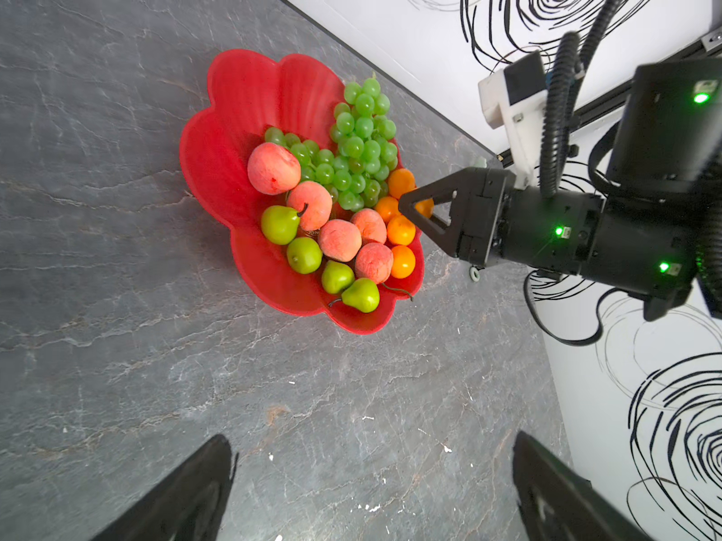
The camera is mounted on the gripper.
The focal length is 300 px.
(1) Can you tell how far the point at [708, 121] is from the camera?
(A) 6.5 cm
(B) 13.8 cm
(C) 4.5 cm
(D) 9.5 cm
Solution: (B)
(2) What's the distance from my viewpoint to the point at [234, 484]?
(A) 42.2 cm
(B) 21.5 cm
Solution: (B)
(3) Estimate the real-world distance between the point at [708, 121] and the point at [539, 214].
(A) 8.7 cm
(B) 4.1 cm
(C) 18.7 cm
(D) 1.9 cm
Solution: (A)
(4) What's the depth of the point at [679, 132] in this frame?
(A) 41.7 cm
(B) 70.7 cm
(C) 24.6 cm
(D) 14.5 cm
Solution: (D)
